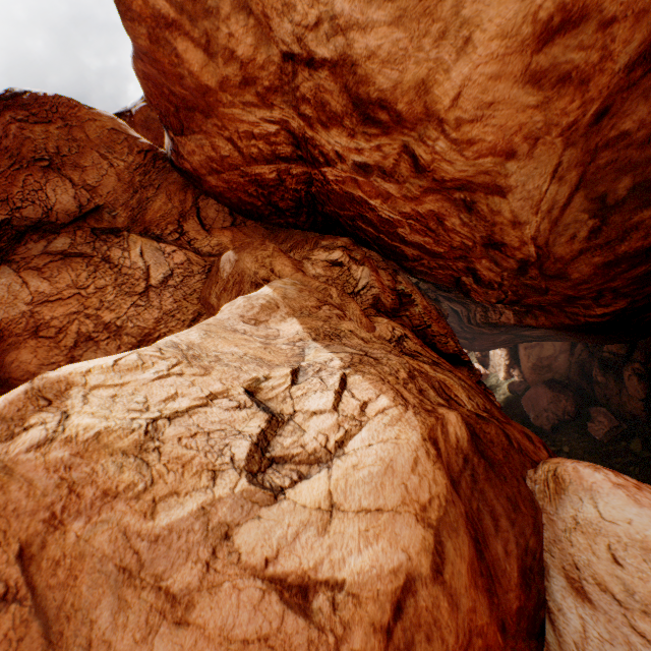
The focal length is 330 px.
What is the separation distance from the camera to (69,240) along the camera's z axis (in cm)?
1436

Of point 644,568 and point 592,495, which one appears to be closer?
point 644,568

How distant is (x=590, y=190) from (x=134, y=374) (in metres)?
12.9

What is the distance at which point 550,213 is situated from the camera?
10.1m

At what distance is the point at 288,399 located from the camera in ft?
21.0

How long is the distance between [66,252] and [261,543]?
49.0 feet

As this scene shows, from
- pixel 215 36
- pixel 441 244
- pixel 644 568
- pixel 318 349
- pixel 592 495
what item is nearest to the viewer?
pixel 644 568

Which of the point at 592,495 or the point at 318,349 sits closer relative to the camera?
the point at 592,495

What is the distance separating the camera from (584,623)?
493cm

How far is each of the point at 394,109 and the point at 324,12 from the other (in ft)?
9.45

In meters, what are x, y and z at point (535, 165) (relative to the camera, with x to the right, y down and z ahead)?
(6.20, -4.73, 9.60)

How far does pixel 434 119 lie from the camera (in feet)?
30.3

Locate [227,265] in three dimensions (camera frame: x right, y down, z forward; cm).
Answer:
(-427, -259, 1417)

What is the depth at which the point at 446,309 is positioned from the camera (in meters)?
18.5

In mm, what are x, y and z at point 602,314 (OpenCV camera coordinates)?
(10997, -424, 12914)

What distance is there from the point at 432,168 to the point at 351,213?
4954 mm

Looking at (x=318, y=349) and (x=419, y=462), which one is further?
(x=318, y=349)

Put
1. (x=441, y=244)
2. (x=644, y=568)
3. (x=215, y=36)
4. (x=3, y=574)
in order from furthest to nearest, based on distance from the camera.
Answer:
1. (x=441, y=244)
2. (x=215, y=36)
3. (x=644, y=568)
4. (x=3, y=574)

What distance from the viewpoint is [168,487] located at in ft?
15.5

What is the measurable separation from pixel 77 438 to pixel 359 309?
939 centimetres

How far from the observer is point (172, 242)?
623 inches

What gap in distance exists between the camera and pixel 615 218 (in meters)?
9.76

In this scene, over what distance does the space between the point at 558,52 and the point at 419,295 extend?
9641 millimetres
